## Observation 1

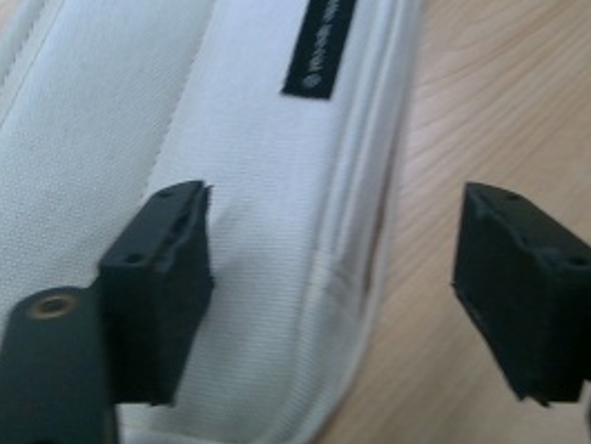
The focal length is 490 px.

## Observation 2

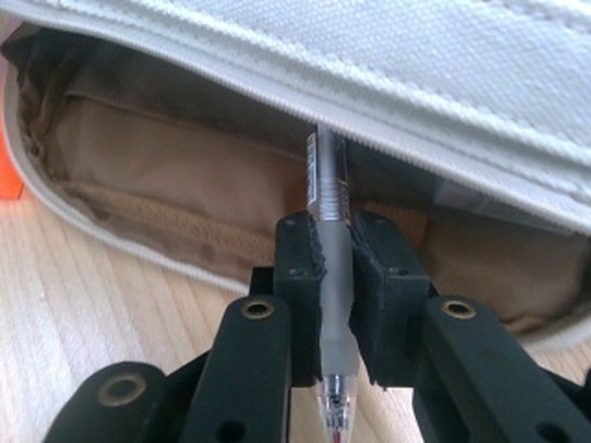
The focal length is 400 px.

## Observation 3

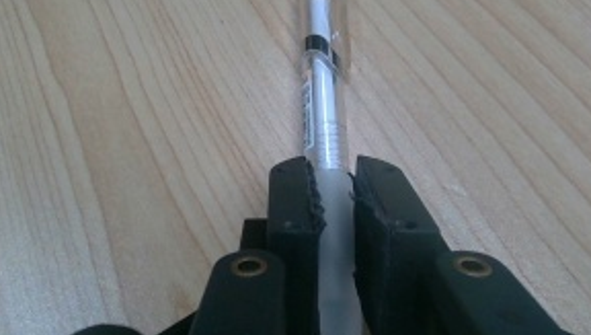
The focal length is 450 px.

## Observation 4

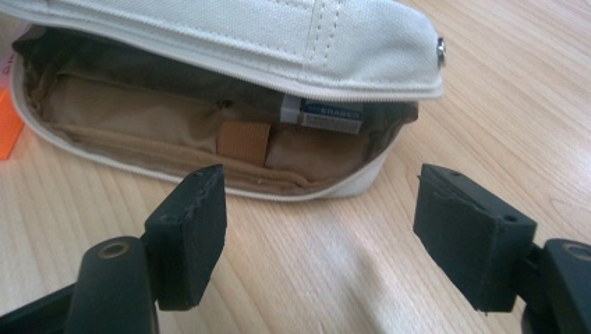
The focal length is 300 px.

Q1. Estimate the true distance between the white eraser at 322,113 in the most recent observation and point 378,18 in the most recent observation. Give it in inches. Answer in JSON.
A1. {"value_in": 2.4}

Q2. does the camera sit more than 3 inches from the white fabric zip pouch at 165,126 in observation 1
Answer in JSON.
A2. {"value": true}

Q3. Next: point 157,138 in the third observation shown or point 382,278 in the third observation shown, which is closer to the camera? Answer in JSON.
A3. {"value": "point 382,278 in the third observation shown"}

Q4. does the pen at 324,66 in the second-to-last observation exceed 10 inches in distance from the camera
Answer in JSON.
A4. {"value": false}

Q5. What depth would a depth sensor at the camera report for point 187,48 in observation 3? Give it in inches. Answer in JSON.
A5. {"value_in": 5.6}

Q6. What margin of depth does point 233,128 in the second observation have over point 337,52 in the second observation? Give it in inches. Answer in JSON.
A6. {"value_in": 2.8}

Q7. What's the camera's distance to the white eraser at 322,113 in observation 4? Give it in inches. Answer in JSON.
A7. {"value_in": 6.0}

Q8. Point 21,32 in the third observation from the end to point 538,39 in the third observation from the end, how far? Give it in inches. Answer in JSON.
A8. {"value_in": 7.1}

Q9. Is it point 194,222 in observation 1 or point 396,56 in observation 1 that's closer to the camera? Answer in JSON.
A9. {"value": "point 194,222 in observation 1"}

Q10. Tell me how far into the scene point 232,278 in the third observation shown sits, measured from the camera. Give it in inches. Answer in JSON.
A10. {"value_in": 2.5}

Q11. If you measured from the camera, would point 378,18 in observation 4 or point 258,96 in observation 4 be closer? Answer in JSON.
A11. {"value": "point 378,18 in observation 4"}

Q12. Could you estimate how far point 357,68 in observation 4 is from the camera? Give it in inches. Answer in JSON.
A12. {"value_in": 3.9}

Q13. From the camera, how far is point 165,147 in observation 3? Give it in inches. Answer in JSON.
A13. {"value_in": 5.0}

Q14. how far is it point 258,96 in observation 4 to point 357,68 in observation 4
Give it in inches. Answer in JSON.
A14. {"value_in": 2.8}

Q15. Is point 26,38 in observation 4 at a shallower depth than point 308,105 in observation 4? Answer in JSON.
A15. {"value": false}

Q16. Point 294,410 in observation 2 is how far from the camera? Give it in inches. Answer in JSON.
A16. {"value_in": 4.4}

